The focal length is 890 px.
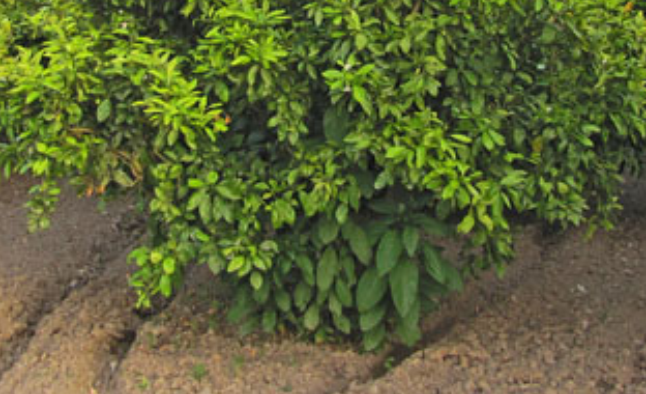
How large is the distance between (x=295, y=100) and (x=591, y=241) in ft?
9.47

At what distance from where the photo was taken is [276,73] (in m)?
3.25

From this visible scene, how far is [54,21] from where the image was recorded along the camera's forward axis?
3.47 m

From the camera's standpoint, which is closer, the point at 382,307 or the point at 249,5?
the point at 249,5

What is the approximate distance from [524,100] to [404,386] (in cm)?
128

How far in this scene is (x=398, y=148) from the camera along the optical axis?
3.14m

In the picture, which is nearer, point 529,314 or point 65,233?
point 529,314

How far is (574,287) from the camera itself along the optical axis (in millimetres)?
4824

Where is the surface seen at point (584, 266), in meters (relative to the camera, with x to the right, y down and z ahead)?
(1.51, 0.40, 5.14)

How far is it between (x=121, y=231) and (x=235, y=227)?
7.68 ft

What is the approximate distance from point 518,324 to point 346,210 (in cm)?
134

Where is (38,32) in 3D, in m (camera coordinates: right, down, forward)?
(-1.21, -0.70, 3.78)

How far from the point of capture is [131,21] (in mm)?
3467

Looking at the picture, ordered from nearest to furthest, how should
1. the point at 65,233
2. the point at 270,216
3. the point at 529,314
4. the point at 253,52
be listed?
the point at 253,52 → the point at 270,216 → the point at 529,314 → the point at 65,233

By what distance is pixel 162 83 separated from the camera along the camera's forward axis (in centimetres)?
326

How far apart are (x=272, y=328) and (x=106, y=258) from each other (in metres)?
1.80

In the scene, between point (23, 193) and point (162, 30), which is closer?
point (162, 30)

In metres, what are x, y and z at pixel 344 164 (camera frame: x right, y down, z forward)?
(0.08, -0.12, 3.39)

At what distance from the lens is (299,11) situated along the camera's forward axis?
3393mm

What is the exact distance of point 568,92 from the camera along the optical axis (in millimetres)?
3727

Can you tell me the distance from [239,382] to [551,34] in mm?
1926

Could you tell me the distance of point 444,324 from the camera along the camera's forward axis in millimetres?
4373

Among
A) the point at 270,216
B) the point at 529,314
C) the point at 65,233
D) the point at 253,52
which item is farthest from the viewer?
the point at 65,233
